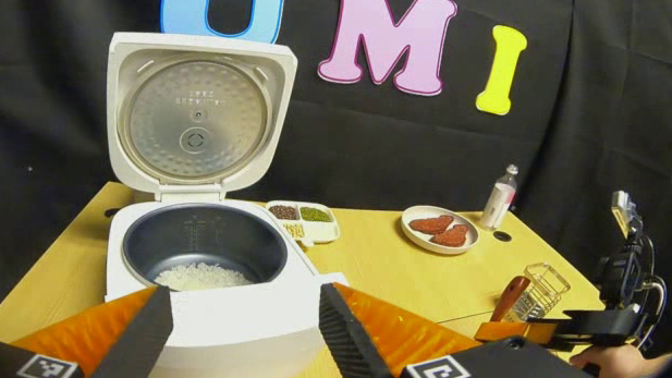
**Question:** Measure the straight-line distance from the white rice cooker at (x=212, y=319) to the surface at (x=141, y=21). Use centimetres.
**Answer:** I'd say 69.9 cm.

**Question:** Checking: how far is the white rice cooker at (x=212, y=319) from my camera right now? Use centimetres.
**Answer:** It's 26.0 cm away.

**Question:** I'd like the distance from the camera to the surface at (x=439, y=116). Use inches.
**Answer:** Depth: 36.7 in.

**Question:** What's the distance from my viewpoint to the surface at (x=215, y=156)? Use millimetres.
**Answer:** Close to 459 mm.

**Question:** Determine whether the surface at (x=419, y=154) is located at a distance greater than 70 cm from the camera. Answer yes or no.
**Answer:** yes

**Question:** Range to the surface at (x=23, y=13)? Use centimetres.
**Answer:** Its depth is about 44.5 cm.

